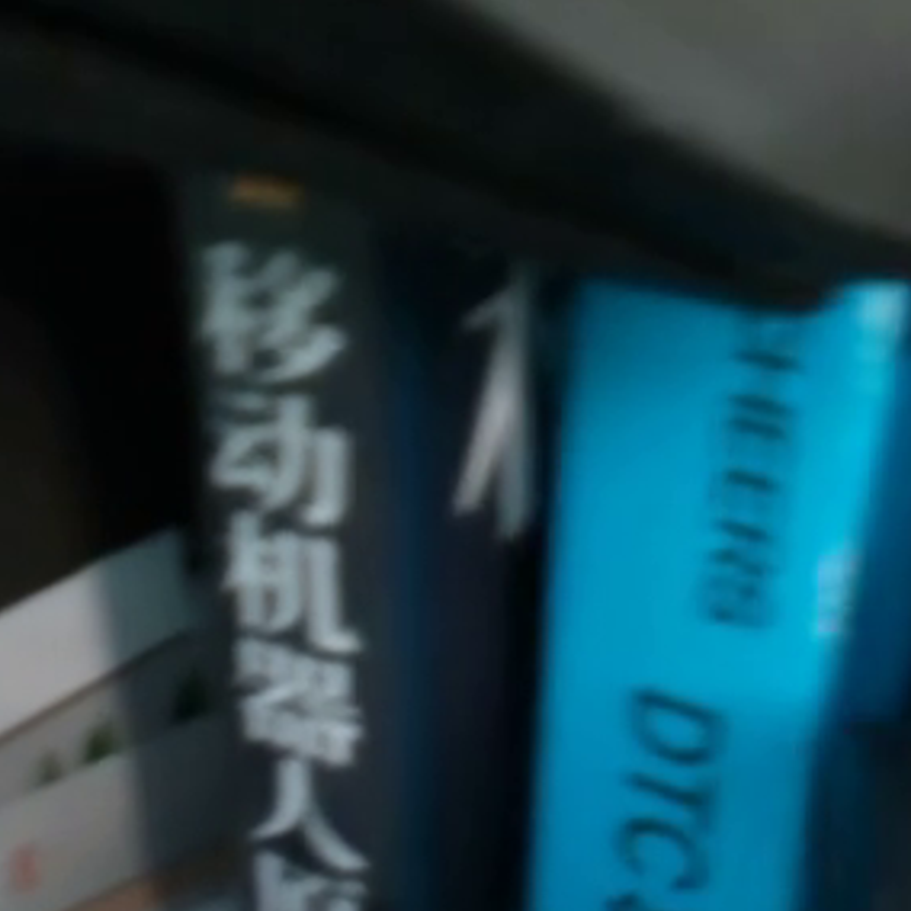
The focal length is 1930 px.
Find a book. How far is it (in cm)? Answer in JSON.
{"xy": [364, 348], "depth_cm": 10.2}
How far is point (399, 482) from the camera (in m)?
0.10
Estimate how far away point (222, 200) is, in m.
0.10
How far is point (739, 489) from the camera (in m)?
0.10
